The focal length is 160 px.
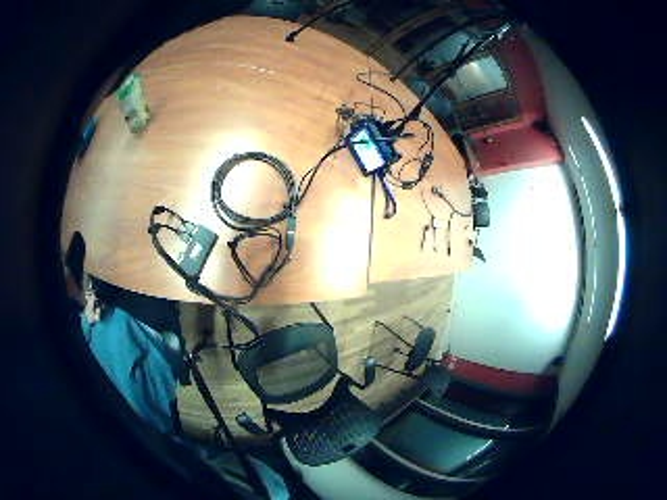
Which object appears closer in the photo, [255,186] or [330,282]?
[255,186]

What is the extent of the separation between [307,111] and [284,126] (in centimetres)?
9.3

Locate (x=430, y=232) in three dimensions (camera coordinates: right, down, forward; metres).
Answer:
(0.425, -0.040, 0.664)

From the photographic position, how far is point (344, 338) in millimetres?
1670

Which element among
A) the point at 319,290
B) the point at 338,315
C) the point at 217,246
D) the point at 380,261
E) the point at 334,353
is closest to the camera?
the point at 217,246

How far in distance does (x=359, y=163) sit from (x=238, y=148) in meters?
0.319

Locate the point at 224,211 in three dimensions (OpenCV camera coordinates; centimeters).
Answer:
(-21.4, -5.5, 25.1)

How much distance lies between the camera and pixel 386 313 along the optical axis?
6.546 ft

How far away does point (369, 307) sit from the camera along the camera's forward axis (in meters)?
1.844

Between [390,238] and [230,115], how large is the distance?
578mm

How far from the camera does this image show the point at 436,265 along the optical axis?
699 millimetres

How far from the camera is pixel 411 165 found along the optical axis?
0.590 m

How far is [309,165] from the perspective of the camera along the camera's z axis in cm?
35.8

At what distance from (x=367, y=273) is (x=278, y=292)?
0.261m

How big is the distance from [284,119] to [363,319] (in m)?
2.009

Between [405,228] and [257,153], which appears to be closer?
[257,153]

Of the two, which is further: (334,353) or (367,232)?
(334,353)

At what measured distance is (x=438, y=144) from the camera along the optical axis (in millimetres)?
797

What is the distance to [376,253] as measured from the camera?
1.572 ft

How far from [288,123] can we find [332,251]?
34.6 cm

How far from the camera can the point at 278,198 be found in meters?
0.321

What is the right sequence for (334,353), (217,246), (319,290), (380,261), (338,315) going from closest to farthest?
(217,246) < (319,290) < (380,261) < (334,353) < (338,315)

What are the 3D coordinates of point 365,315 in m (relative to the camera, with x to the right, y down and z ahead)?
(0.337, 0.926, 1.815)
